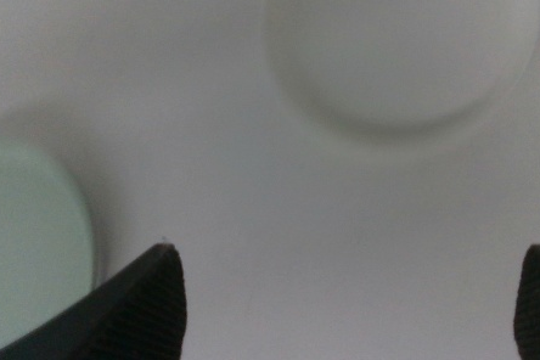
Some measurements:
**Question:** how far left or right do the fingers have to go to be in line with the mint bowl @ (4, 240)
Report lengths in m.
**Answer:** left 0.256 meters

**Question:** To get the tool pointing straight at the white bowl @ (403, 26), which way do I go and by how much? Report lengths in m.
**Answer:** right 0.051 meters and up 0.011 meters

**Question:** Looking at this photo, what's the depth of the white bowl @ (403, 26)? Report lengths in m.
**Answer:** around 0.390 meters

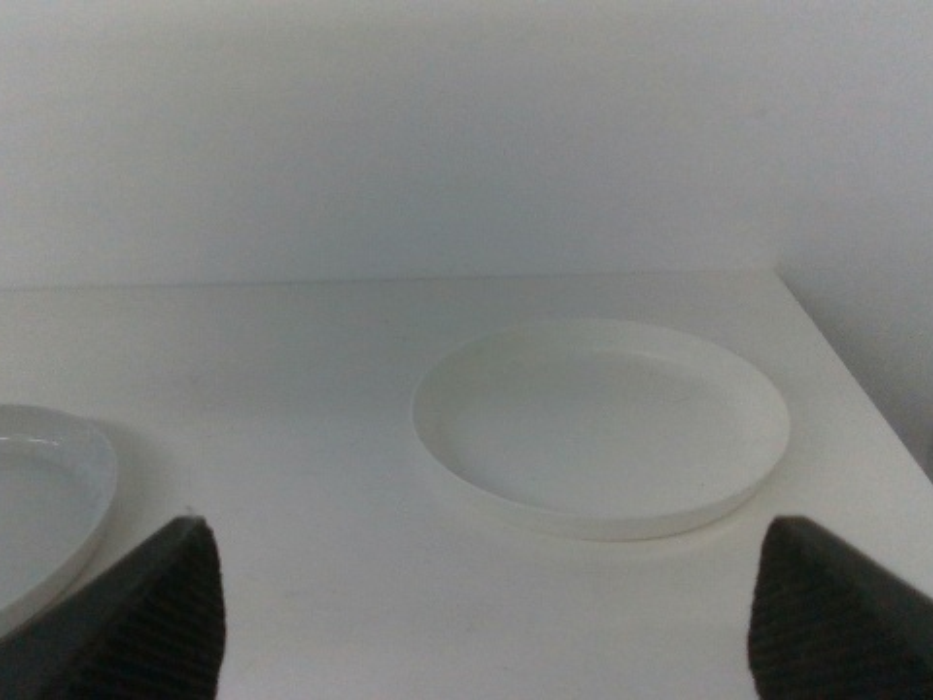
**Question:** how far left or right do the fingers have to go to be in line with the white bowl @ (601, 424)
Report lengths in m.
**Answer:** right 0.076 meters

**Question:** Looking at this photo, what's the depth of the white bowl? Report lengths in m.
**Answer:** around 0.462 meters

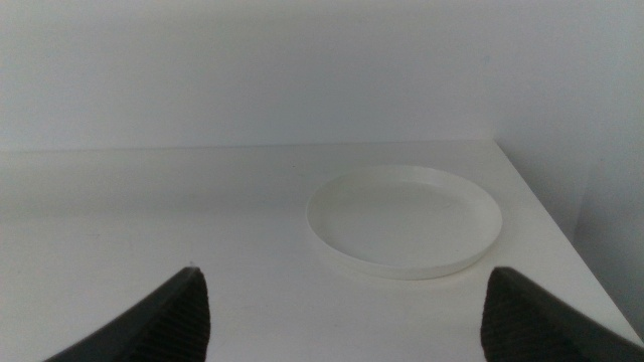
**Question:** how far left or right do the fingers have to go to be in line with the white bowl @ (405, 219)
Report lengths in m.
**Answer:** right 0.076 meters

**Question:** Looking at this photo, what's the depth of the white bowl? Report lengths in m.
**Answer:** around 0.463 meters

